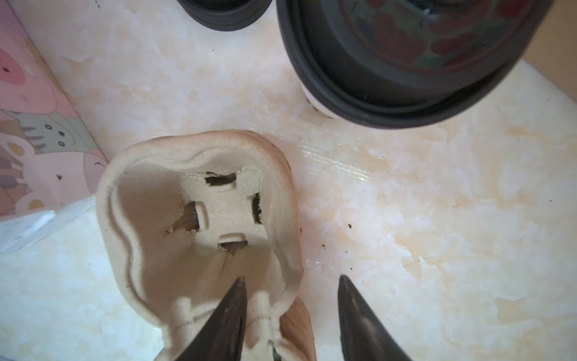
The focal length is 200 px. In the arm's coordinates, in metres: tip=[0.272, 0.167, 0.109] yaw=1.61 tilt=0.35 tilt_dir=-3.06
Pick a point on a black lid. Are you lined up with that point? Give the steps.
Black lid: at (225, 15)
Where the gripper would land: (289, 271)
Gap right in the image ~ -0.048 m
Gap up in the image ~ 0.151 m
Image right, in the arm's axes = (cos(yaw), sin(yaw)) = (cos(1.61), sin(1.61)) = (-0.039, 0.999)
Image up, in the arm's axes = (-sin(yaw), cos(yaw)) = (-0.999, -0.039)
Move = gap right * image right + gap up * image up = -0.048 * (-0.039, 0.999) + 0.151 * (-0.999, -0.039) = (-0.149, -0.054) m
Goal = tip + move = (0.272, 0.167) + (-0.149, -0.054) = (0.123, 0.113) m
Distance to move = sqrt((-0.149)**2 + (-0.054)**2) = 0.158 m
Lined up (within 0.02 m)? 0.158 >= 0.02, so no
